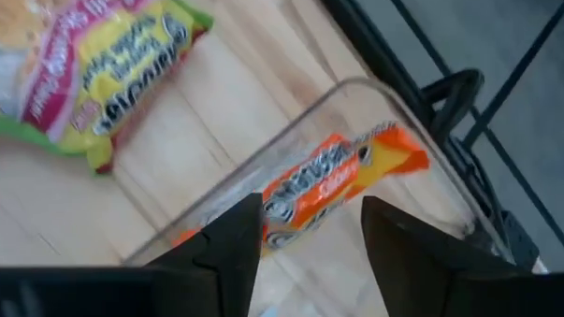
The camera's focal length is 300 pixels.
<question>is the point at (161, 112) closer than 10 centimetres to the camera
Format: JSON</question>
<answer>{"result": false}</answer>
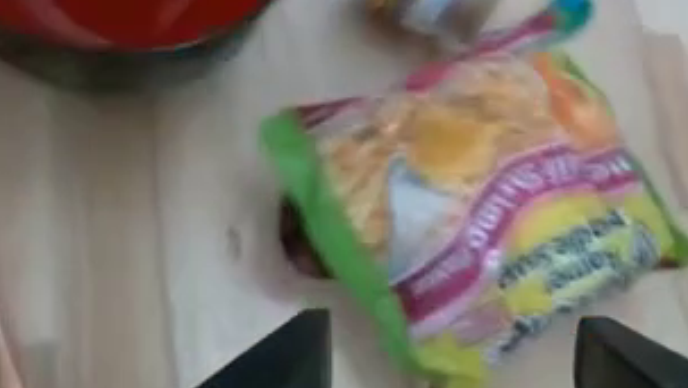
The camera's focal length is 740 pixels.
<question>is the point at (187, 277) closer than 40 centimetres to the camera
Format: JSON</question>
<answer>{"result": true}</answer>
